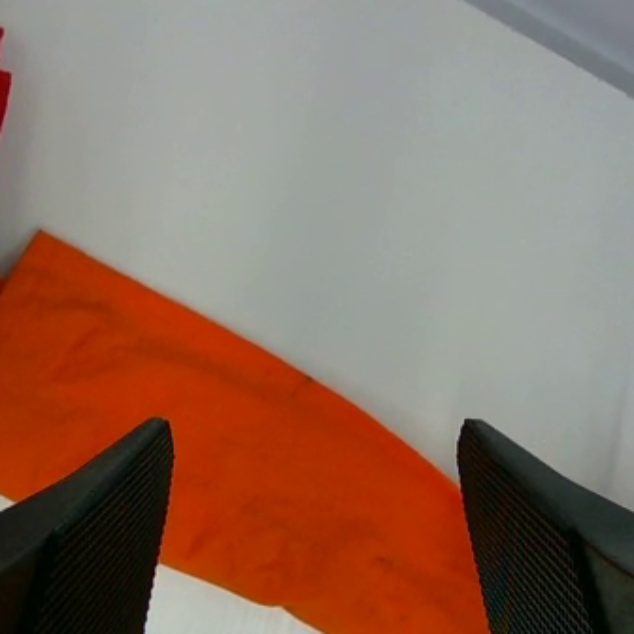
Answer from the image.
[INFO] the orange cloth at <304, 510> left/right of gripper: left
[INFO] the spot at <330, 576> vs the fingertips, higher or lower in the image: lower
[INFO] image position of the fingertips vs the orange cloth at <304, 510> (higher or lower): higher
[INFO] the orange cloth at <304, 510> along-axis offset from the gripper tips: 6 inches
